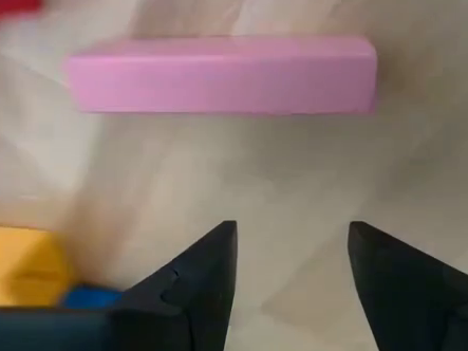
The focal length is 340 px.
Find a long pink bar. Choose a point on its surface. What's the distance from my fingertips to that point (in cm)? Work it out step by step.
Where the fingertips would meet: at (291, 240), depth ≈ 11.0 cm
Long pink bar: at (262, 75), depth ≈ 7.7 cm
Forward = object depth - fingertip depth = 7.7 - 11.0 = -3.3 cm
Right of the fingertips ≈ -0.9 cm
Down from the fingertips ≈ -4.3 cm
Distance = sqrt(forward^2 + right^2 + down^2) = sqrt((-3.3)^2 + (-0.9)^2 + (-4.3)^2) = 5.5 cm
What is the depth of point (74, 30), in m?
0.10
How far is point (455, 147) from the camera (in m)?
0.11
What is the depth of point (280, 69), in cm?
7.6
